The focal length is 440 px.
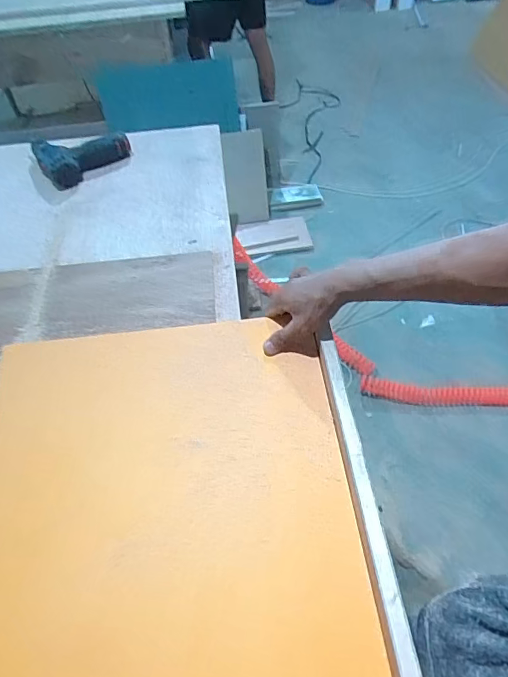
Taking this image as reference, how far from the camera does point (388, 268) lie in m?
0.48

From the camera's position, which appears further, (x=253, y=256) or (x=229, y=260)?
(x=253, y=256)

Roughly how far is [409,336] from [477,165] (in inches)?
50.39

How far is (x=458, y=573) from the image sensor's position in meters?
1.16

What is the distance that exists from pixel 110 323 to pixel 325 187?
1767 mm

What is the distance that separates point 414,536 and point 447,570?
4.28 inches

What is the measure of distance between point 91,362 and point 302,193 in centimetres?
177.2

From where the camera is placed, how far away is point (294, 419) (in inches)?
20.74

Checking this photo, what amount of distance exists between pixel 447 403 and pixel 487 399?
5.15 inches

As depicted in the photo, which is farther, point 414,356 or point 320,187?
point 320,187

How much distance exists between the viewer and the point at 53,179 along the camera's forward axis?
2.983 feet

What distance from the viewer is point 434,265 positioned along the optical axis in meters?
0.44

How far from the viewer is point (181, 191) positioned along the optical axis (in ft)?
2.83

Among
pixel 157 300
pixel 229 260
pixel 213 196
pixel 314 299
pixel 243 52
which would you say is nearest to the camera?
pixel 314 299

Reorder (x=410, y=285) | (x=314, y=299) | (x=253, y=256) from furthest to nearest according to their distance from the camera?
(x=253, y=256)
(x=314, y=299)
(x=410, y=285)

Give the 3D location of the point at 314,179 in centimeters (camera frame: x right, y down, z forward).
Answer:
(30.5, -80.2, 220.5)

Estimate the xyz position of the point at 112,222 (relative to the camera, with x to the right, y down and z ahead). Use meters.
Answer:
(-0.264, -0.217, 0.817)

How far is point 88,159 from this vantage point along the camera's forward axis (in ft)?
3.00

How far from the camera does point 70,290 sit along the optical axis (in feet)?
2.34

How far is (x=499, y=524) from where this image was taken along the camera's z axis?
1217 millimetres

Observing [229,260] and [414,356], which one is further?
[414,356]

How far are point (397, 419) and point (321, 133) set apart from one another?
1.83 m

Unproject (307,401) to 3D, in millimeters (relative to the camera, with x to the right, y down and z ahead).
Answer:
(66, 78, 541)
